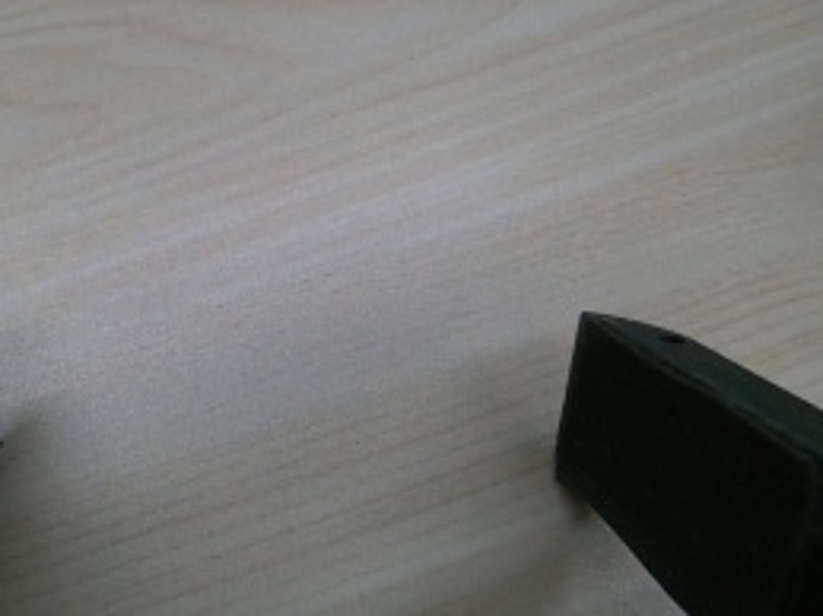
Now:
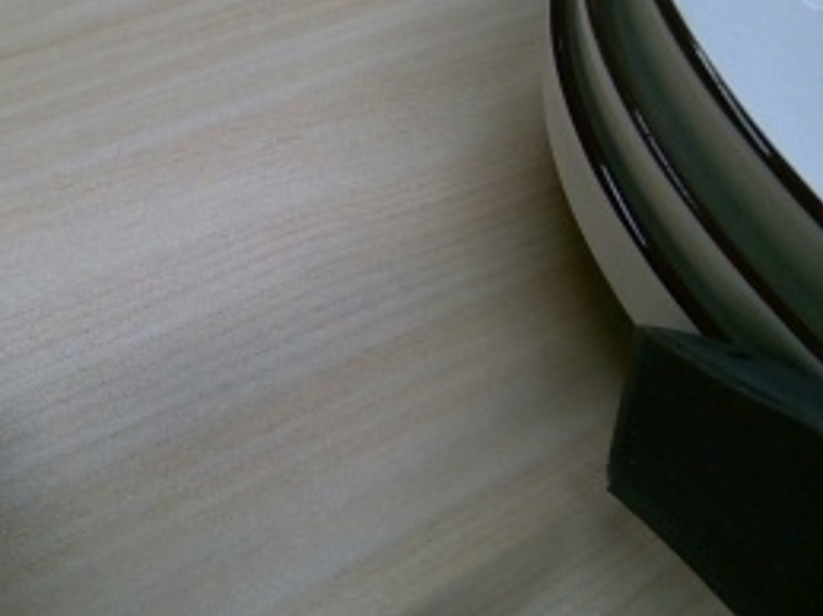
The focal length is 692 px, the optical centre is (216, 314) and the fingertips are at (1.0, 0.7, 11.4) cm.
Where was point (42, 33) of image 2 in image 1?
[457, 61]
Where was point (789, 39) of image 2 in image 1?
out of view
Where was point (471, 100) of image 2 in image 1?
out of view
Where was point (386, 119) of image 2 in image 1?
out of view
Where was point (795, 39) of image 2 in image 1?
out of view
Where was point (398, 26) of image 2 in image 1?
out of view
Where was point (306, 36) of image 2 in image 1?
[742, 64]
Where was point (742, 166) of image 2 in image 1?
out of view
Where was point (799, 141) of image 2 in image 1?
out of view
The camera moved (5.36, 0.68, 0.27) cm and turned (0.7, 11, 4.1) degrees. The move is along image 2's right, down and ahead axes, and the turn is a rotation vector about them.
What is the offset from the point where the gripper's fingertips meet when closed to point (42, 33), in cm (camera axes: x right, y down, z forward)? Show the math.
Match in image 1: (457, 61)
Lens distortion: small
Corrected for the turn = (457, 61) rotated by (-0.7, -11, -4.1) degrees = (298, 70)
Shift in x = 298 - 42 = 256 px
Pixels from centre = 298 - 216 = 82 px
Depth = (focal length · move right - pixels from centre · move ahead) / shift = (692 · 5.36 - 82 · 0.27) / 256 = (3709.12 - 22.14) / 256 = 3686.98 / 256 = 14.4 cm
Right of the camera = (x - centre x) · depth / focal length = (42 - 216) · 14.4 / 692 = -3.6 cm
Down from the camera = (y - centre y) · depth / focal length = (33 - 314) · 14.4 / 692 = -5.8 cm
Offset = (right, down, depth) - fingertips = (-3.6, -5.8, 14.4) - (1.0, 0.7, 11.4) = (-4.6, -6.5, 3.0) cm
Between the fingers? no
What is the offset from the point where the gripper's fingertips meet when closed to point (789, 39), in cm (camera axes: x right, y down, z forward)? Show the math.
Match in image 1: out of view, so can't triangulate
Depth ≈ 14.5 cm
Right of the camera = (x - centre x) · depth / focal length = (789 - 216) · 14.5 / 692 = 12.0 cm
Down from the camera = (y - centre y) · depth / focal length = (39 - 314) · 14.5 / 692 = -5.8 cm
Offset = (right, down, depth) - fingertips = (12.0, -5.8, 14.5) - (1.0, 0.7, 11.4) = (11.0, -6.5, 3.1) cm
Between the fingers? no
